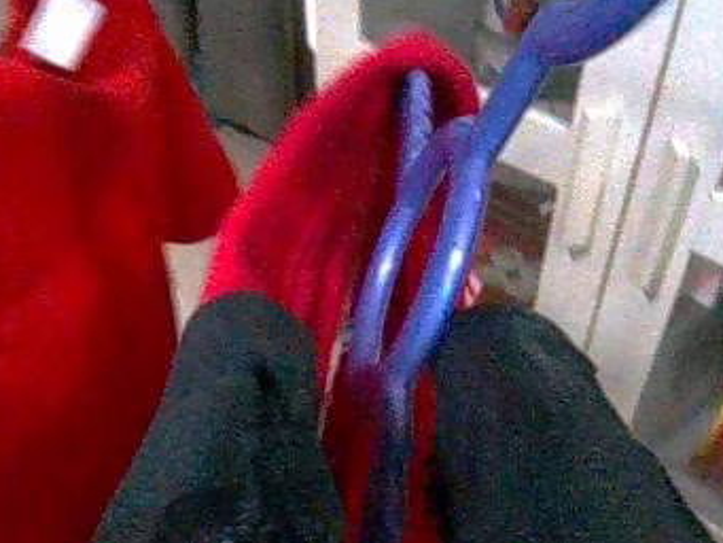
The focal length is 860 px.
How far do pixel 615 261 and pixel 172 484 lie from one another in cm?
75.7

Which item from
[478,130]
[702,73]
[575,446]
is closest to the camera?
[575,446]

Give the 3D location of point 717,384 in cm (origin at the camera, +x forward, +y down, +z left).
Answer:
(88.6, 11.2, -35.3)

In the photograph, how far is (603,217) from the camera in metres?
0.763

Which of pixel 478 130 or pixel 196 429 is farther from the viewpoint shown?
pixel 478 130

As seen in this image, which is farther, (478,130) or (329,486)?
(478,130)

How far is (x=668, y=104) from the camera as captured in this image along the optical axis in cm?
68.2

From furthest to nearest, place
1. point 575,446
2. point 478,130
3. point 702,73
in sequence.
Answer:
point 702,73 → point 478,130 → point 575,446

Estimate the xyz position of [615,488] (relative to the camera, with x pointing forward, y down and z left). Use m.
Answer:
(0.066, 0.016, -0.019)

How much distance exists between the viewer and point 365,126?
13.1cm

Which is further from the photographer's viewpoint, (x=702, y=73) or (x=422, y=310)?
(x=702, y=73)

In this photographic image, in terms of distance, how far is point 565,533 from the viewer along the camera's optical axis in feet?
0.210

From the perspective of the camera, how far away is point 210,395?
0.243ft

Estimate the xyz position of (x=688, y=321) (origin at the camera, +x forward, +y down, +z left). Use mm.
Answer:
(782, 43, -287)

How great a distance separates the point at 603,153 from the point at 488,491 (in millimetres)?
693

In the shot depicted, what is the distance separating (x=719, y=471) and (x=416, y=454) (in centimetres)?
89.8

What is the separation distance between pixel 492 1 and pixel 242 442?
2.748 ft

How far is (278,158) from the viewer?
4.86 inches

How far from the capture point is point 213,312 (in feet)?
0.288

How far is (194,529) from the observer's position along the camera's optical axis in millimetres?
62

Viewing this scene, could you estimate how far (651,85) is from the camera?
0.683 metres

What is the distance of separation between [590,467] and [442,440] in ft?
0.050
